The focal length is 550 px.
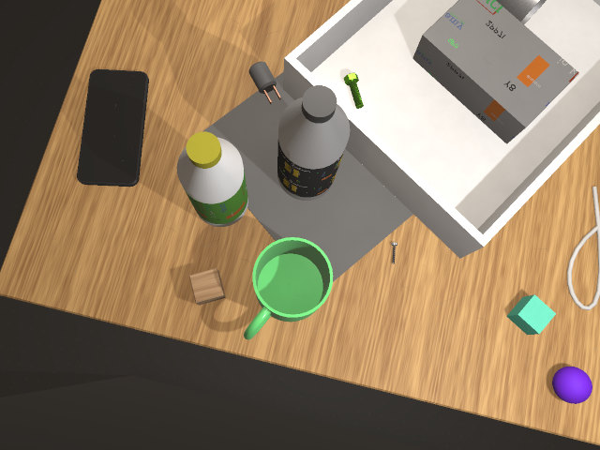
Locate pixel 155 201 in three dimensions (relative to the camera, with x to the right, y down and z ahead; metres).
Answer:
(-0.171, -0.028, 0.653)

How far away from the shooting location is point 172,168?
66.3 centimetres

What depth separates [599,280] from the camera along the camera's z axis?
65.3 centimetres

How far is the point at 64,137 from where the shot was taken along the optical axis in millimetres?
665

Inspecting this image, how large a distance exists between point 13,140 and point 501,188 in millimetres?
1364

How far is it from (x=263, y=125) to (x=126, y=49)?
20.1cm

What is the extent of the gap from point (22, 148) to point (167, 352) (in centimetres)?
69.5

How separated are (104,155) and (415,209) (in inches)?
14.70

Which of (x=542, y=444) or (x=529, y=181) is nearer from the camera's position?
(x=529, y=181)

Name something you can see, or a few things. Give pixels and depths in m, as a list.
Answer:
- block (531,315): 0.613 m
- ball (572,384): 0.592 m
- mug (290,281): 0.633 m
- phone (113,128): 0.662 m

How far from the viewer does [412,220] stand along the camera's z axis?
66.3 cm

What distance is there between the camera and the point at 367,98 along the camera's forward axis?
2.265 feet

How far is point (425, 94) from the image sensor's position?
0.696 metres

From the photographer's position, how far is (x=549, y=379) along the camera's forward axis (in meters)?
0.629

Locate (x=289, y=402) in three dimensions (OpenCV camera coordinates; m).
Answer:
(-0.028, 0.455, 1.413)

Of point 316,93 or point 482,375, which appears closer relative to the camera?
point 316,93

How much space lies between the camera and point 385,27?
2.342 ft
